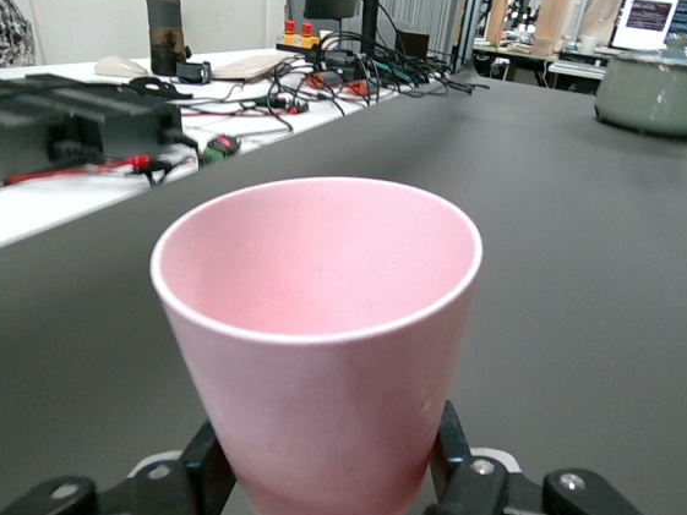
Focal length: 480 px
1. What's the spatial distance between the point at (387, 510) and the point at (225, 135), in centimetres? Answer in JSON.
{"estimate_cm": 61.5}
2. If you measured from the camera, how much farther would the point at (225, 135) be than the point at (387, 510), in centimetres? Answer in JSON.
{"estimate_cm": 54.4}
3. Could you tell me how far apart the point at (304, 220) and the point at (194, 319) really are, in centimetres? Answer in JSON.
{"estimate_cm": 6.0}
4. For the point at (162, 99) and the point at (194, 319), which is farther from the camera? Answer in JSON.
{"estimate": "point at (162, 99)"}
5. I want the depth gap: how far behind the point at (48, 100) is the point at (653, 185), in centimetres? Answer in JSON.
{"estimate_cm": 11.0}
